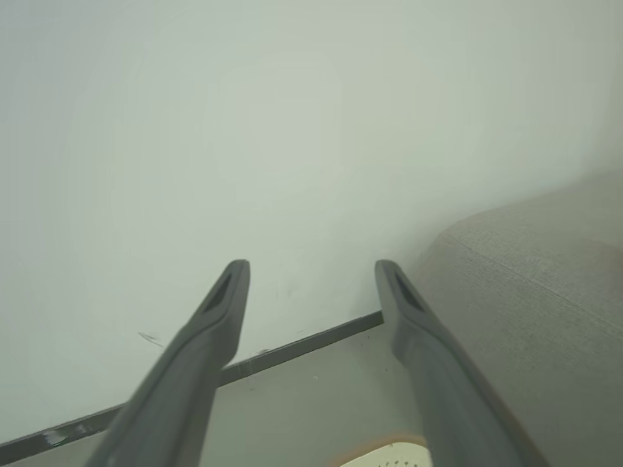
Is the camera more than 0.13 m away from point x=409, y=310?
no
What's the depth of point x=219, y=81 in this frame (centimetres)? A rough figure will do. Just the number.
40
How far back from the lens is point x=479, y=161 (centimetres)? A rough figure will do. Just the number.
66
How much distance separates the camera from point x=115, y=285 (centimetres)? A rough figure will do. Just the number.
46
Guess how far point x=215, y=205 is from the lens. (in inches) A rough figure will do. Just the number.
19
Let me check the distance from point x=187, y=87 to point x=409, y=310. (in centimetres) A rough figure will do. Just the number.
41
